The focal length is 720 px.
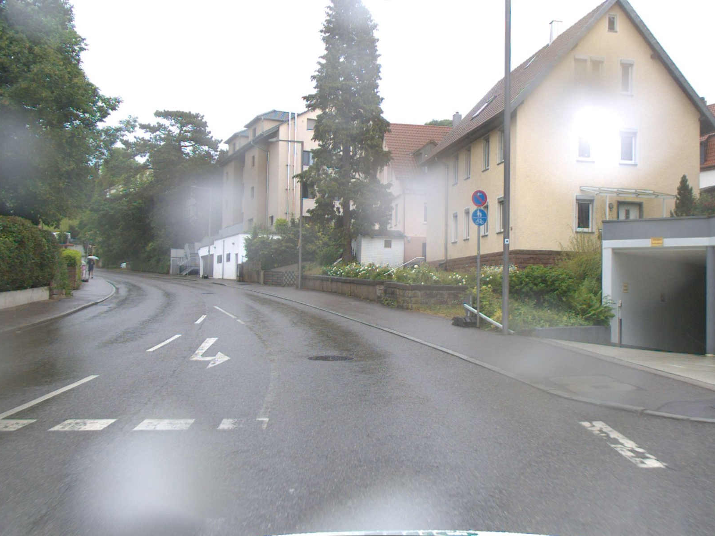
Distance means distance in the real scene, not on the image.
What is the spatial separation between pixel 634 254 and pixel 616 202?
11.7 meters

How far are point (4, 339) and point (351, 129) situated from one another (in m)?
26.1

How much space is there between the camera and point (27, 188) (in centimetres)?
2460

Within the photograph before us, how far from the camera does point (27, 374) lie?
10811mm

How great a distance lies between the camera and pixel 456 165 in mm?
37889

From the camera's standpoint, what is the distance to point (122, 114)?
109 ft

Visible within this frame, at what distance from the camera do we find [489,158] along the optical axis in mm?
32583

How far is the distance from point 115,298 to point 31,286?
36.2 ft

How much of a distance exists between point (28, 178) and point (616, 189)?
902 inches

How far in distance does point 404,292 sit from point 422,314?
2093 millimetres

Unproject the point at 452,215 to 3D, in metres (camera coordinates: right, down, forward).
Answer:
(4.99, -2.65, 37.95)

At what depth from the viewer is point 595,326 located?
1765 cm

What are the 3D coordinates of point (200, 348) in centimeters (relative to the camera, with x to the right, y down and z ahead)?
(-306, 150, 1421)

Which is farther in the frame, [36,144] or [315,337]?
[36,144]

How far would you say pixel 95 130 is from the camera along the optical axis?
109 ft

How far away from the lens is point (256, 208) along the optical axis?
66.8 m

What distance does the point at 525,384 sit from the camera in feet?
31.1

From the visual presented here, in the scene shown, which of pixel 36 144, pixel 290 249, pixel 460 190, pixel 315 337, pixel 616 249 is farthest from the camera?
pixel 290 249

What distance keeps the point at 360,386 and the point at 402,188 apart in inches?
1569

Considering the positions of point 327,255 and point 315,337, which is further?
point 327,255

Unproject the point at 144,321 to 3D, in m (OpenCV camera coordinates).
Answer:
(-6.09, 1.46, 20.91)

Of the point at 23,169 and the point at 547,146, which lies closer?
the point at 23,169

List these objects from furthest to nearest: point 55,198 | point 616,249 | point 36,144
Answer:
1. point 36,144
2. point 55,198
3. point 616,249
